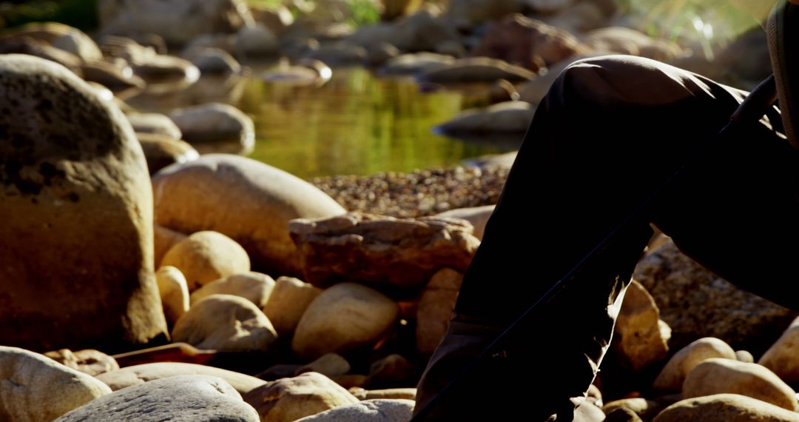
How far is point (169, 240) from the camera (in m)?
5.047
